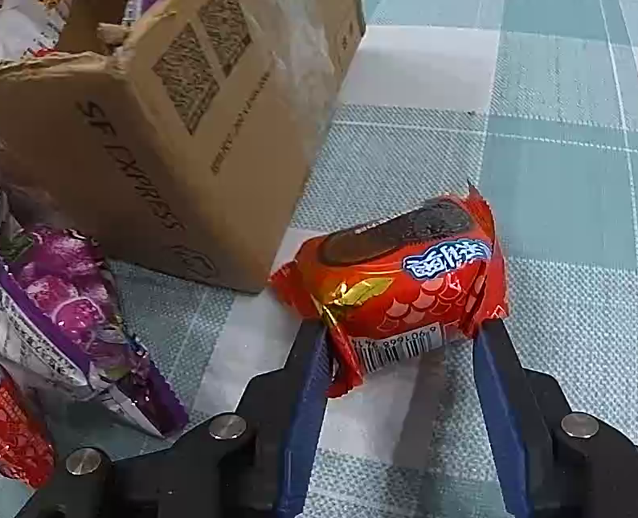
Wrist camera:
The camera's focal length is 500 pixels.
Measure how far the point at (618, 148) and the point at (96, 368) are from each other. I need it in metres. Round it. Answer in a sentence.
Between the point at (618, 148) and the point at (96, 368), the distance is 0.22 m.
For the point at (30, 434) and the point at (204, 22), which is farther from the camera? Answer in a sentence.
Of the two, the point at (30, 434) and the point at (204, 22), the farther is the point at (30, 434).
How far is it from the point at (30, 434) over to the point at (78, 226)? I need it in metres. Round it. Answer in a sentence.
Going straight from the point at (30, 434) to the point at (78, 226) covers 0.09 m.
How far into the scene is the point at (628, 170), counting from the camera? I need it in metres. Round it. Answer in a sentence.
The camera is separated from the point at (628, 170) by 0.18 m.
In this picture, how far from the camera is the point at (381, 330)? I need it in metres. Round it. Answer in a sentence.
The distance between the lens and the point at (381, 330) is 0.13 m.
